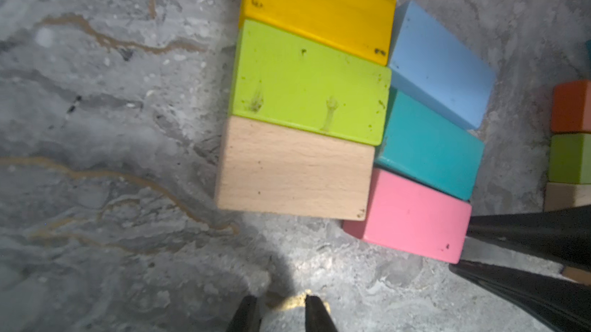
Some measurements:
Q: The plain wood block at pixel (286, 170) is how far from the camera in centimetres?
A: 9 centimeters
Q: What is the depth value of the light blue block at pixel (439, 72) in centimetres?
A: 11 centimeters
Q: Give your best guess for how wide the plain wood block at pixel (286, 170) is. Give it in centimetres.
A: 3 centimeters
